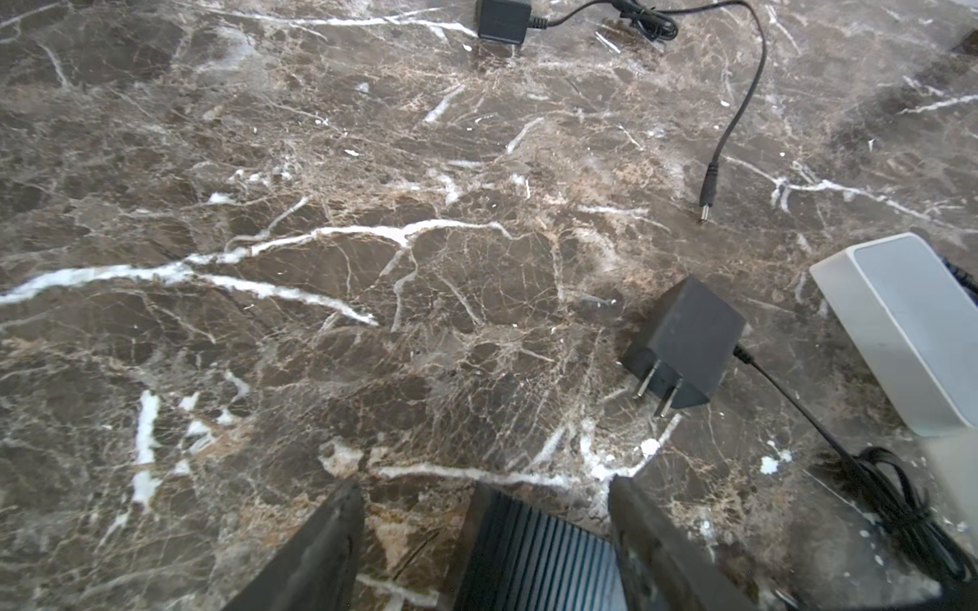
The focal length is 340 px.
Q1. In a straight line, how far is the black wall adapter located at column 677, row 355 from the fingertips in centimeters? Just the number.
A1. 11.2

